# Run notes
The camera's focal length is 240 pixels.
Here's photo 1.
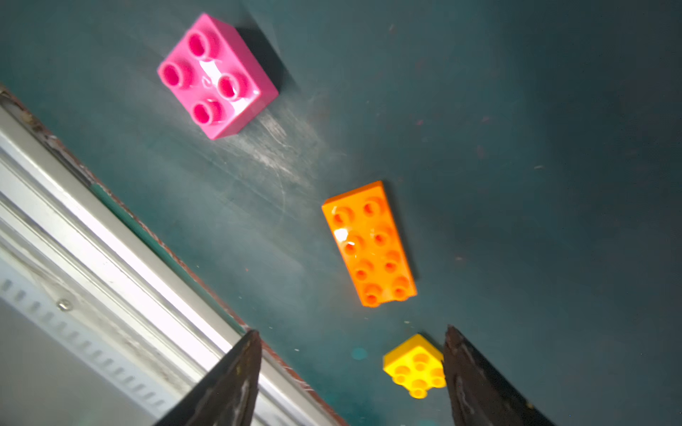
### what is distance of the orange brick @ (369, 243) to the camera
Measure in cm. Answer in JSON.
{"result_cm": 12.3}

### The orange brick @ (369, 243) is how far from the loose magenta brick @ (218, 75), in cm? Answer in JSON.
{"result_cm": 9.5}

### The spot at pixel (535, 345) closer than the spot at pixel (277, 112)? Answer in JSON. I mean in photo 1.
{"result": false}

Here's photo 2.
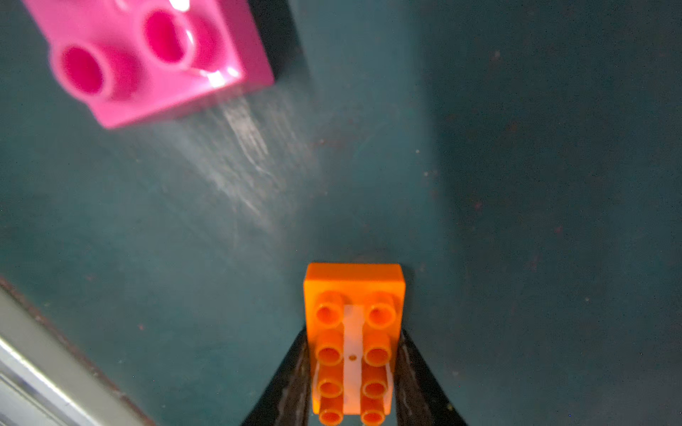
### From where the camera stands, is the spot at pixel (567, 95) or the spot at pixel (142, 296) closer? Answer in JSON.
{"result": "spot at pixel (567, 95)"}

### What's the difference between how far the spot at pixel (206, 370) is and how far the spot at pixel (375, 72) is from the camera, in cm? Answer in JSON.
{"result_cm": 4.2}

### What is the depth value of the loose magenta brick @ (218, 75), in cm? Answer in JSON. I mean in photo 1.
{"result_cm": 9.4}

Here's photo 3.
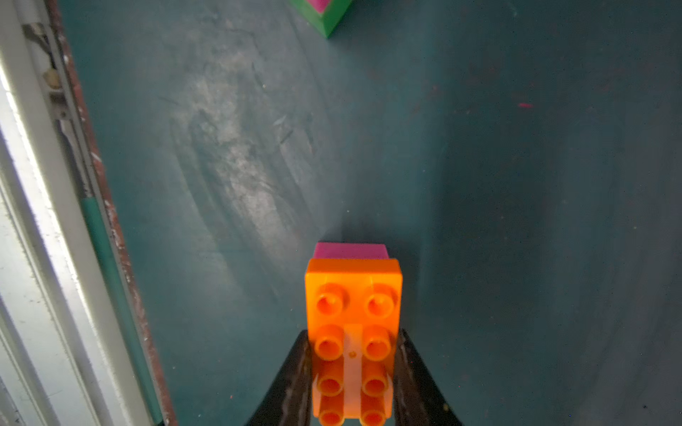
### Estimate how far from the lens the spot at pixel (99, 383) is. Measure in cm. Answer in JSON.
{"result_cm": 13.1}

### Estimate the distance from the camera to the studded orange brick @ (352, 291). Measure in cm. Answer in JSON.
{"result_cm": 7.7}

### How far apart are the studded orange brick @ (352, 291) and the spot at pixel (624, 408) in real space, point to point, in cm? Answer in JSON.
{"result_cm": 19.7}

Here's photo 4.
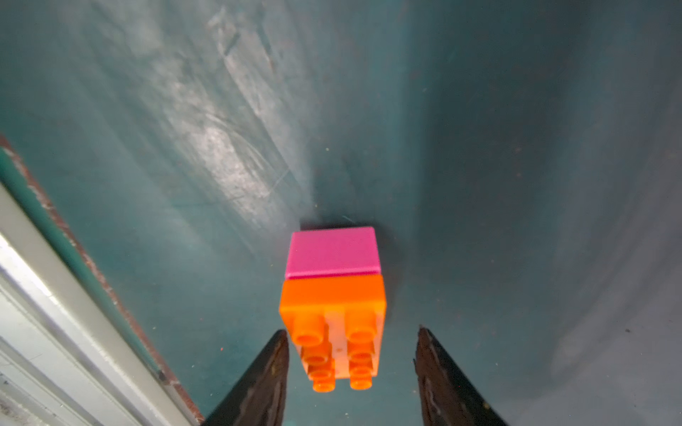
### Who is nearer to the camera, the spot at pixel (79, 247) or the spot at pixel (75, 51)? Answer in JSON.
{"result": "spot at pixel (75, 51)"}

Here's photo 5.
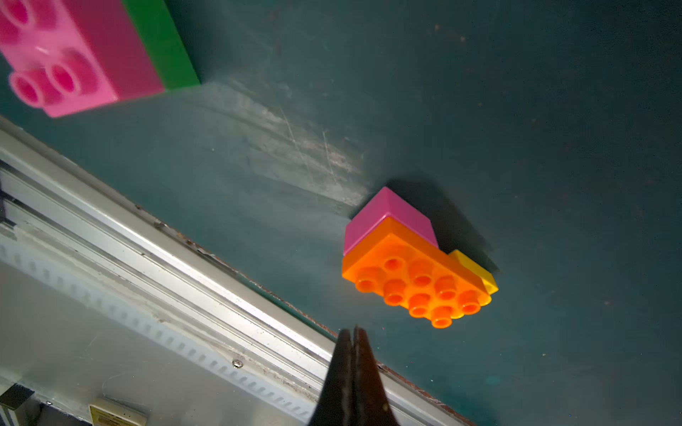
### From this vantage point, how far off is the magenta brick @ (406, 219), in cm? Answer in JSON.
{"result_cm": 10.5}

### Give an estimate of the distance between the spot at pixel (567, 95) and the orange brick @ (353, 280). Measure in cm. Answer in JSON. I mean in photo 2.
{"result_cm": 7.5}

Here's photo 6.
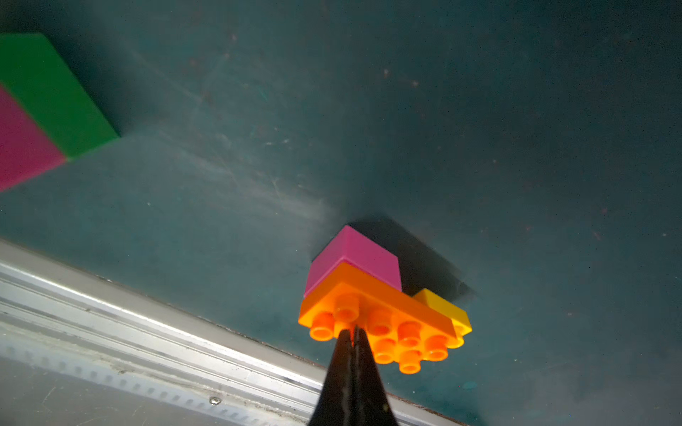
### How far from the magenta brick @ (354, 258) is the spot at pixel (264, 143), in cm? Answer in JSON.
{"result_cm": 5.3}

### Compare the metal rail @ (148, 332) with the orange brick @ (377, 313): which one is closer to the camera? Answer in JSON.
{"result": "orange brick"}

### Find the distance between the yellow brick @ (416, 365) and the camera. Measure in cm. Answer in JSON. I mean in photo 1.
{"result_cm": 15.3}

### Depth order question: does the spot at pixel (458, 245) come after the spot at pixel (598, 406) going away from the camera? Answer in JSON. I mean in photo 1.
{"result": false}

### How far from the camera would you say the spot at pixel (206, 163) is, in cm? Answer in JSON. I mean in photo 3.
{"result_cm": 10.0}

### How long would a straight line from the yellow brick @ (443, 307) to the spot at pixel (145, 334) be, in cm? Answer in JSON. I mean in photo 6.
{"result_cm": 19.6}

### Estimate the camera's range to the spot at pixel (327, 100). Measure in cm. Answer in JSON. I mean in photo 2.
{"result_cm": 6.3}

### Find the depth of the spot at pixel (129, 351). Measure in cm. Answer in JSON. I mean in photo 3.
{"result_cm": 12.9}

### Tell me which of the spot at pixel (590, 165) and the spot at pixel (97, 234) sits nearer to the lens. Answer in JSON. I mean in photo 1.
{"result": "spot at pixel (590, 165)"}

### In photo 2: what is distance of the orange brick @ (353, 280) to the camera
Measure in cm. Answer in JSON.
{"result_cm": 7.6}

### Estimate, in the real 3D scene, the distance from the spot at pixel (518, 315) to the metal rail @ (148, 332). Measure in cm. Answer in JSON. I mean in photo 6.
{"result_cm": 23.7}

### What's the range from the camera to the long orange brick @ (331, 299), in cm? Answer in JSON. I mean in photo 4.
{"result_cm": 7.1}

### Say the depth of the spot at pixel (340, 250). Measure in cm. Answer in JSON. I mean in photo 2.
{"result_cm": 8.0}

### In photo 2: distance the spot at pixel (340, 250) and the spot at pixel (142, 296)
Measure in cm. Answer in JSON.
{"result_cm": 7.6}

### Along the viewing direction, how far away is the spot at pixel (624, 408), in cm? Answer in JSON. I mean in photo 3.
{"result_cm": 14.2}

